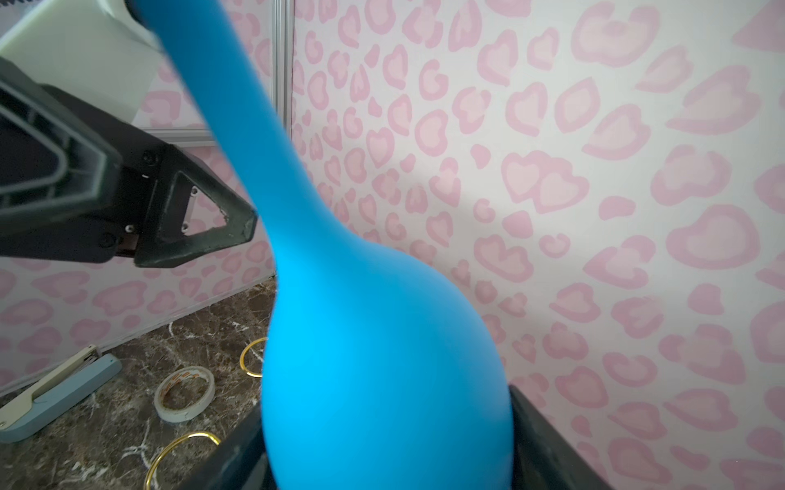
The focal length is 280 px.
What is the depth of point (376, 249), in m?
0.07
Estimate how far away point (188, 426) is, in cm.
49.3
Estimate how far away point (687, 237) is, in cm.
33.0
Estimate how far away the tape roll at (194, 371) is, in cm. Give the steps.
Physical span ≈ 9.9 cm
Edges: (174, 372), (196, 416)
Span in the image = √((196 − 174)² + (416 − 372)²) = 49 px
Distance = focal length × physical span / span in the image = 280 × 9.9 / 49 = 56.6 cm
